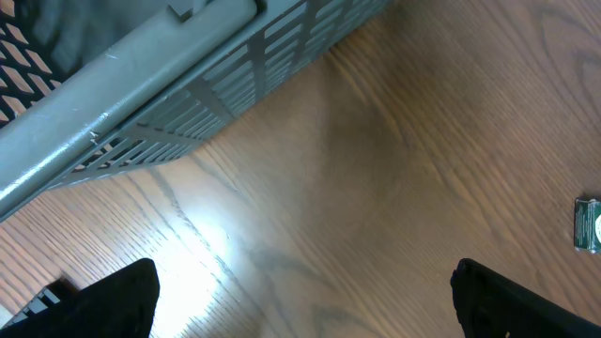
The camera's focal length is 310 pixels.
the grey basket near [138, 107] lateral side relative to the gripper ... Left.
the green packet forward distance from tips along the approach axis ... 0.243 meters.
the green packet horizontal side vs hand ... Right.
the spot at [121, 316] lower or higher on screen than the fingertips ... Lower.
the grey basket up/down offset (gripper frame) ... 0.042 meters up.
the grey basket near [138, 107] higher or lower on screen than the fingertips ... Higher.
